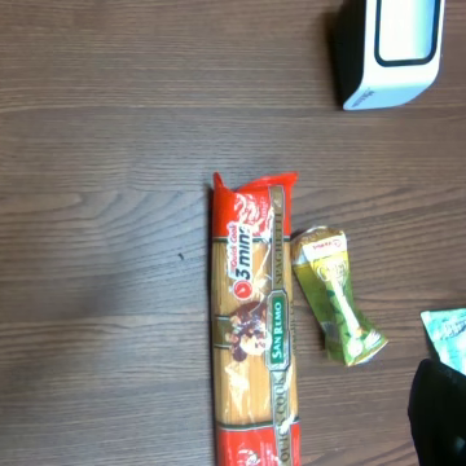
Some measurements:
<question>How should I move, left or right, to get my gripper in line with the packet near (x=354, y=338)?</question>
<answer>Right.</answer>
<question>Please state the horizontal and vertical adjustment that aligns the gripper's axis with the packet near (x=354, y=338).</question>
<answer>Right: 16.6 centimeters, down: 19.2 centimeters.</answer>
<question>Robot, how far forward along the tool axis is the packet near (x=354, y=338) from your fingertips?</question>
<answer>Approximately 24.3 centimeters.</answer>
